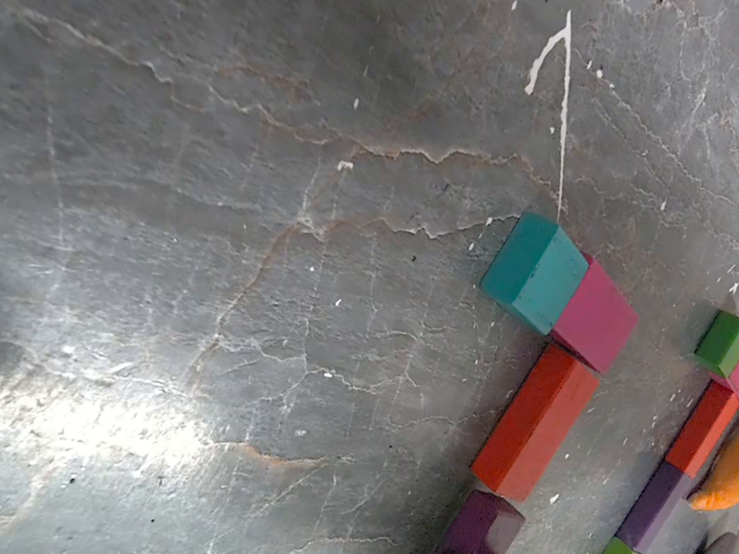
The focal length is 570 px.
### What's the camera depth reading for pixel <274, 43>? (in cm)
12.1cm

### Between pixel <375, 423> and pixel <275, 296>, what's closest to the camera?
pixel <275, 296>

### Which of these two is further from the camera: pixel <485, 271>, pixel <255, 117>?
pixel <485, 271>

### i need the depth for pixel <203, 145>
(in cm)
11.9cm

